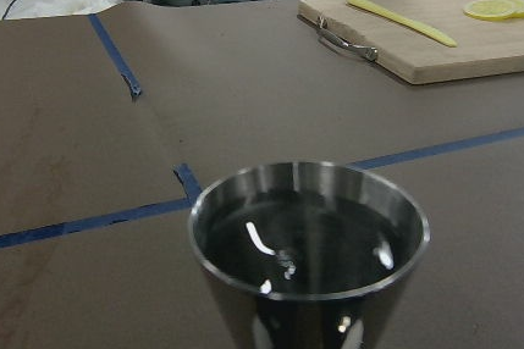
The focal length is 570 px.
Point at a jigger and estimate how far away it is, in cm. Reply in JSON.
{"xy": [308, 248], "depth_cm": 21.4}
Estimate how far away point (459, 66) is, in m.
0.51
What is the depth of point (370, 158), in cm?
38.5
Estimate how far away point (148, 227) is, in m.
0.31
